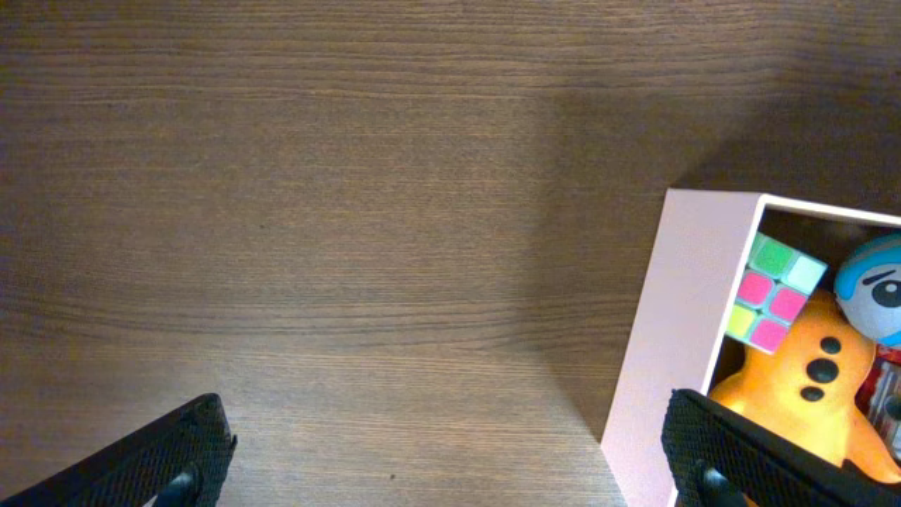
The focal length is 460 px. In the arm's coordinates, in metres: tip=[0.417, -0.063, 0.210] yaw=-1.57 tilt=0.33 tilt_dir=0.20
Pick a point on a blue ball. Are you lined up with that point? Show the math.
Blue ball: at (867, 279)
Spot straight below the gripper: (472, 263)
Gap right in the picture ≈ 0.202 m
Gap up in the picture ≈ 0.006 m, ignoring height (the point only appears below the landing spot because of the viewpoint)
Picture right, in the arm's axes = (cos(yaw), sin(yaw)) = (cos(-1.57), sin(-1.57)) = (0.001, -1.000)
Picture up, in the arm's axes = (-sin(yaw), cos(yaw)) = (1.000, 0.001)
Move = gap right · picture right + gap up · picture up = 0.202 · (0.001, -1.000) + 0.006 · (1.000, 0.001) = (0.006, -0.202) m
Target = tip + move = (0.417, -0.063) + (0.006, -0.202) = (0.423, -0.265) m
Distance to move = √(0.006² + (-0.202)²) = 0.202 m
Lined up (within 0.02 m)? 0.202 ≥ 0.02, so no
